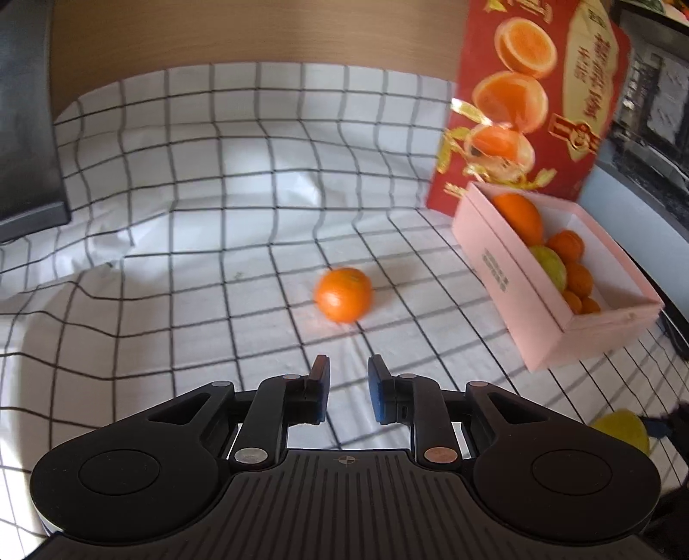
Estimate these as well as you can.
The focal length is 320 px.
- d(the spot at <183, 309>, the mandarin at <343, 295>): 5.1 in.
- camera range to the spot at <404, 281>: 11.4 in.
- depth at the mandarin at <343, 295>: 9.2 in.
- lens-to-spot at <255, 327> distance: 9.2 in.
- depth reading for the spot at <111, 207>: 9.3 in.
- nearer of the spot at <554, 216> and the spot at <210, 410>: The spot at <210, 410>.
